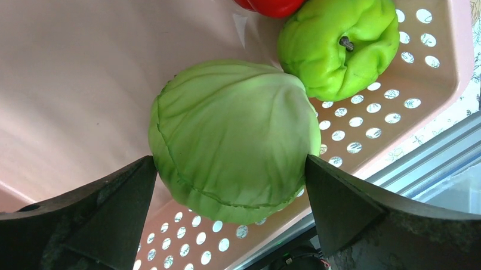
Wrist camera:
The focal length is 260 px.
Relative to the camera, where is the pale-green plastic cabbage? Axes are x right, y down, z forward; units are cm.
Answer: [0.2, 0.0, 12.1]
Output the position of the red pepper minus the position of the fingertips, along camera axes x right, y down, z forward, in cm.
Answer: [2.3, -8.4, -1.9]
